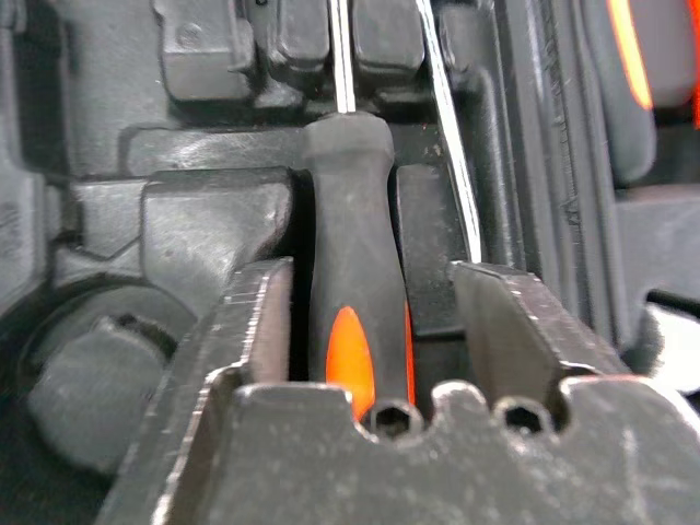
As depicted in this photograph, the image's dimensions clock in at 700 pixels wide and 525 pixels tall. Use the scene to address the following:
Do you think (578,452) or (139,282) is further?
(139,282)

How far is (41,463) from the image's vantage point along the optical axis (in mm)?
96

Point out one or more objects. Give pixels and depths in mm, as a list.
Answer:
- screwdriver (350, 317): 97 mm

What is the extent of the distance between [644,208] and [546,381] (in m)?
0.068

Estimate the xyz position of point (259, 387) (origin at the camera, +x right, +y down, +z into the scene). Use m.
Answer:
(-0.011, 0.017, 0.058)

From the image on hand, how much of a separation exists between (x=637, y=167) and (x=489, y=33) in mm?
51

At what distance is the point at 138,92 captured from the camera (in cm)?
11.7

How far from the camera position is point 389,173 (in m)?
0.112

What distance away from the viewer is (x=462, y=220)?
0.111 meters

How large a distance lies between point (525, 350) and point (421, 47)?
7.9cm

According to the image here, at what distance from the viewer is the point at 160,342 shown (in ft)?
0.334

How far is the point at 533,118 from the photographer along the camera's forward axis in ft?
0.346

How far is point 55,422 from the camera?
9.7cm

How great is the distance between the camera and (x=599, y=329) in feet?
0.326

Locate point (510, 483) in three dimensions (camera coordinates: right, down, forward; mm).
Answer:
(18, 24, 46)

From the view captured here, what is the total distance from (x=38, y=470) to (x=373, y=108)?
0.118m

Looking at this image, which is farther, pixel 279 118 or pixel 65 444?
pixel 279 118
